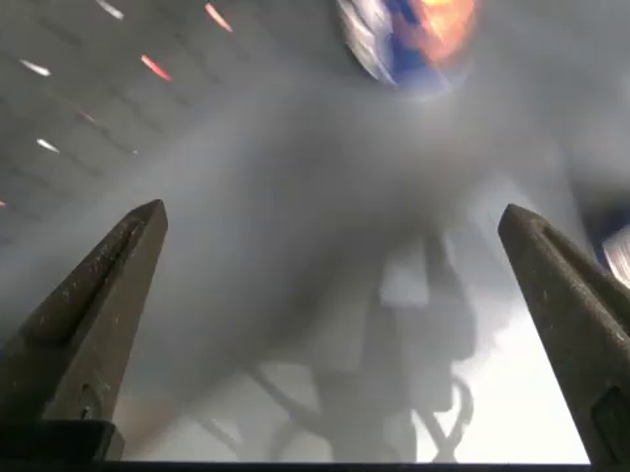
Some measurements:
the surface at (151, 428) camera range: 0.21 m
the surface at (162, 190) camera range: 0.26 m
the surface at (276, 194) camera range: 0.24 m
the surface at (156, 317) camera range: 0.23 m
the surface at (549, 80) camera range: 0.23 m
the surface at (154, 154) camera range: 0.26 m
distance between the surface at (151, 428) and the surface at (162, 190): 0.13 m
